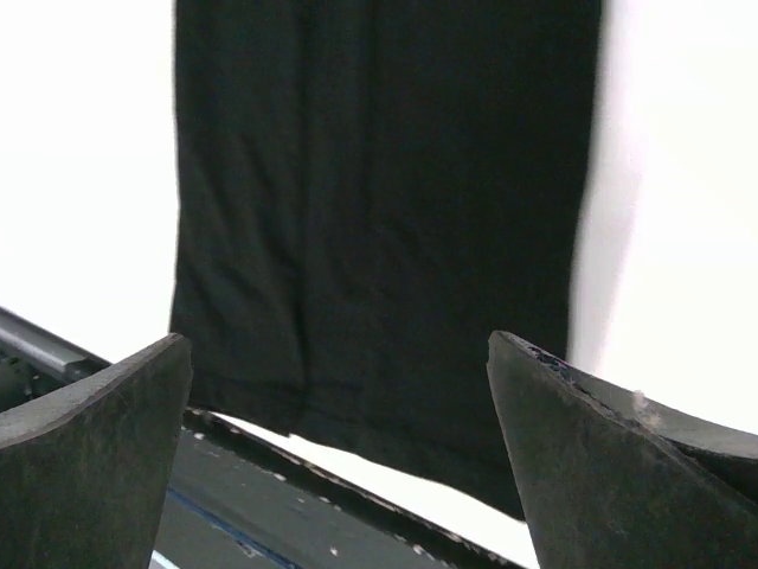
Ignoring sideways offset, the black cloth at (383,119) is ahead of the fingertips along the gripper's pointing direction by 16 centimetres.
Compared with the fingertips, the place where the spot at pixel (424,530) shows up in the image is lower.
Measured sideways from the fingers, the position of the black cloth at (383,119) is 2 centimetres to the right.
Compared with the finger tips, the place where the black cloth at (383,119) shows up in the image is higher.
